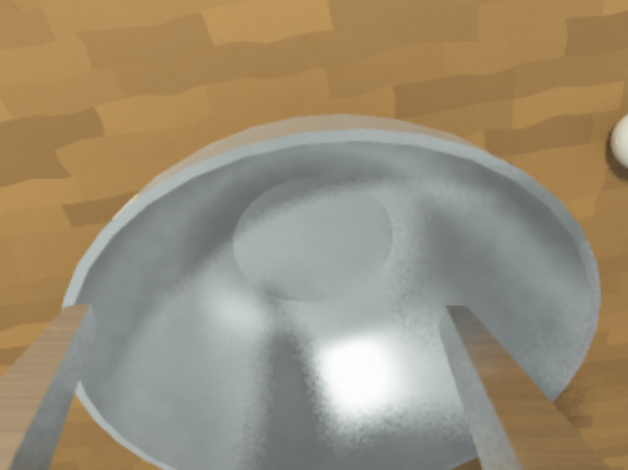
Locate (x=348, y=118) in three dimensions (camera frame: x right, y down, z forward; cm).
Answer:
(0.8, -2.9, 12.0)

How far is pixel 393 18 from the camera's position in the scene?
0.505 ft

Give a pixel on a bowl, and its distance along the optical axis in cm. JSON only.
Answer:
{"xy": [323, 304], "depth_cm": 22.4}

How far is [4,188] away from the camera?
178 millimetres

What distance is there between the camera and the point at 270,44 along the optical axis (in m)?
0.155

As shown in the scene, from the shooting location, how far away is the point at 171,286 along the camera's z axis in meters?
0.191

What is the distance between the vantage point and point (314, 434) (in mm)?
219

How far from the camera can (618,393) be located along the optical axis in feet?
0.961

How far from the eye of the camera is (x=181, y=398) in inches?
7.86

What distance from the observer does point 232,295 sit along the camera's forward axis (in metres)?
0.213
